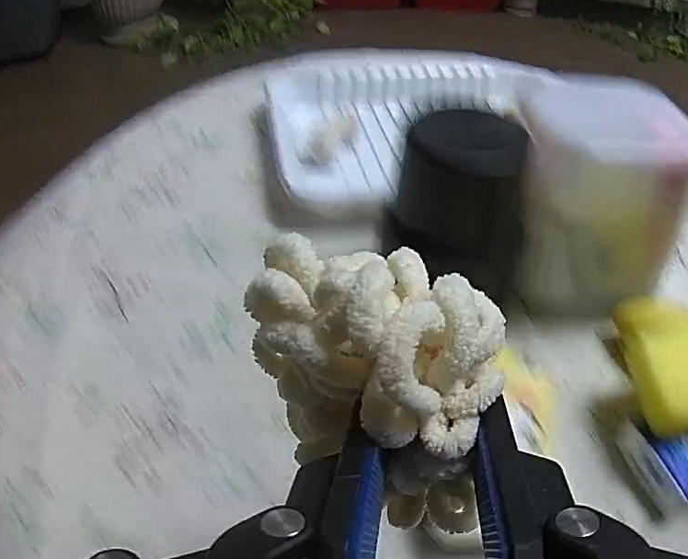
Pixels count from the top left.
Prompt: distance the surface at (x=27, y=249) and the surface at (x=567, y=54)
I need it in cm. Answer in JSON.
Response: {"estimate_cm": 192.1}

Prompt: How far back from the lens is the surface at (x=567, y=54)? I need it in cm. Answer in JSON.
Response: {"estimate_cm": 179.8}

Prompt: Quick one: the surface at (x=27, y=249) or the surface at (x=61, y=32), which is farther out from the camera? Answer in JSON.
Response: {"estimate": "surface at (x=61, y=32)"}

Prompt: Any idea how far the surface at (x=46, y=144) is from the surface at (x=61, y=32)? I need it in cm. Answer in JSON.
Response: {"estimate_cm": 85.4}

